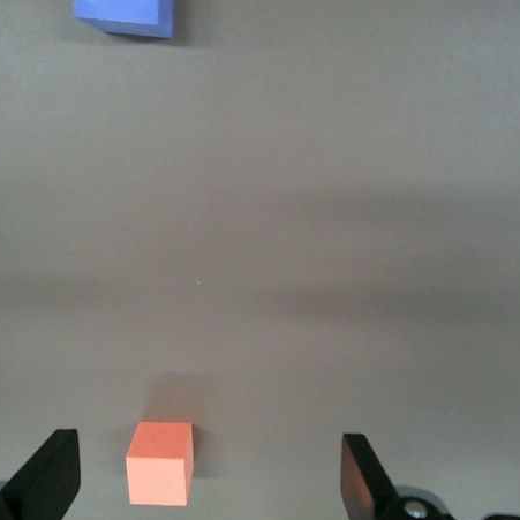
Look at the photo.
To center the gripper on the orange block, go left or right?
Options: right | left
left
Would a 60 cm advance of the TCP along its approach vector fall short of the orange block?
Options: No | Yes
No
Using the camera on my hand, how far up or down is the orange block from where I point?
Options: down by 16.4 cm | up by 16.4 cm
down by 16.4 cm
